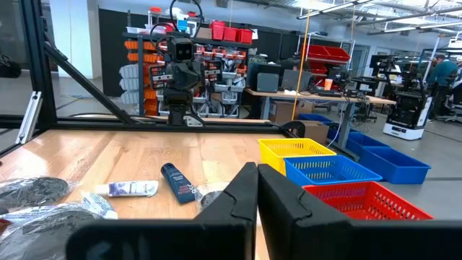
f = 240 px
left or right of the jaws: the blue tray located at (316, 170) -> I'm going with right.
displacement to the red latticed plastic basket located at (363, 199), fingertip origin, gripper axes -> That's 22.6 cm to the right, 20.8 cm down and 25.9 cm forward.
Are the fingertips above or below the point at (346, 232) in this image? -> The fingertips appear above the point at (346, 232) in the image.
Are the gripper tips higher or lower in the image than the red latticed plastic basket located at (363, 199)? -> The gripper tips are higher in the image.
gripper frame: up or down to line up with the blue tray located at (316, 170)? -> To aim directly at the blue tray located at (316, 170), the end effector must shift, in its own frame, down.
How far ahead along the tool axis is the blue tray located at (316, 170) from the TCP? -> Estimated 35.4 cm.
